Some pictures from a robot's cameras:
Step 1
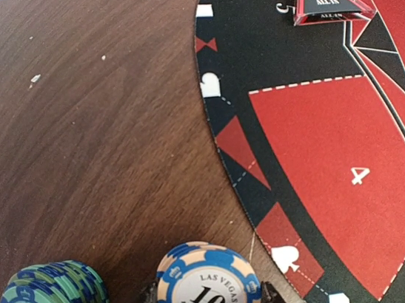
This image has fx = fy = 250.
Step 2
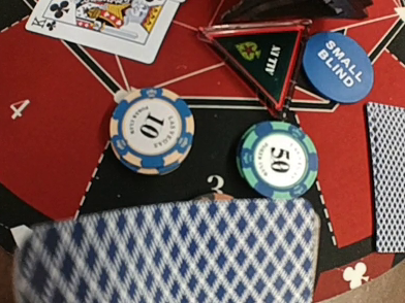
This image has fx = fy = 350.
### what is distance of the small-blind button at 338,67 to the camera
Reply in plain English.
Estimated at 19.1cm.

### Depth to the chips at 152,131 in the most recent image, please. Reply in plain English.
Maybe 16.1cm.

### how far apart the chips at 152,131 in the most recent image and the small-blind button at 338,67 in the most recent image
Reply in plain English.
They're about 11.5cm apart.

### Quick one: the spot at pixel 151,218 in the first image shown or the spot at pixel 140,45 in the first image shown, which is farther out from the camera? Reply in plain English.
I'd go with the spot at pixel 140,45 in the first image shown.

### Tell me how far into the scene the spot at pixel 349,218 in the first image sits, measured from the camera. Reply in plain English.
The camera is 10.8cm from the spot at pixel 349,218 in the first image.

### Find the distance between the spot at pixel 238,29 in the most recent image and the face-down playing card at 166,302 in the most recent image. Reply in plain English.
17.0cm or so.

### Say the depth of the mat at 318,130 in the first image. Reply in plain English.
Roughly 12.0cm.

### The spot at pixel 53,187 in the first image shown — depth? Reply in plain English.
It's roughly 12.4cm from the lens.

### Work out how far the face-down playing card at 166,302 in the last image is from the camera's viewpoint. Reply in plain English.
It's roughly 5.0cm from the lens.

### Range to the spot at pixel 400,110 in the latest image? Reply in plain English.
19.0cm from the camera.

